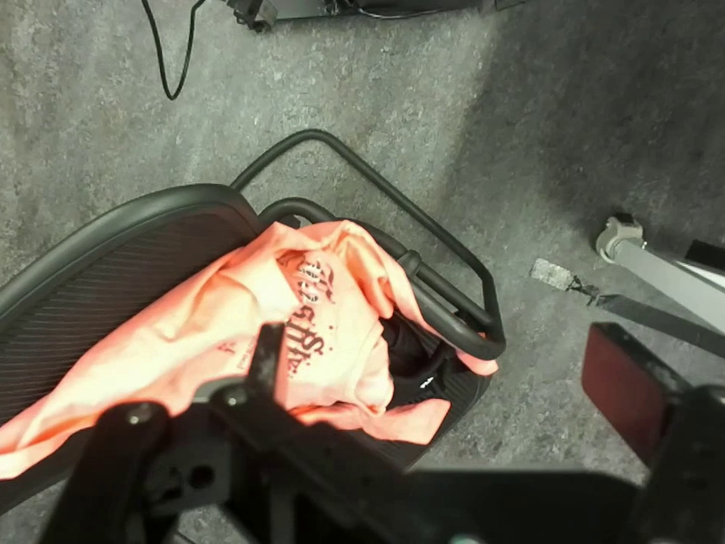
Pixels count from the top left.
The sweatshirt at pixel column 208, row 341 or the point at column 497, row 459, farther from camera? the point at column 497, row 459
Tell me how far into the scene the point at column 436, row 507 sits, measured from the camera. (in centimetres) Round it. 8 cm
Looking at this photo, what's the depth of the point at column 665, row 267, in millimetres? 1037 mm
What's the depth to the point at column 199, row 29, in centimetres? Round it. 131 cm
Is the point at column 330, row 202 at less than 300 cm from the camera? yes
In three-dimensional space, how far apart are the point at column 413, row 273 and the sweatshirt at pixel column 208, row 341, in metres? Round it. 0.42 m
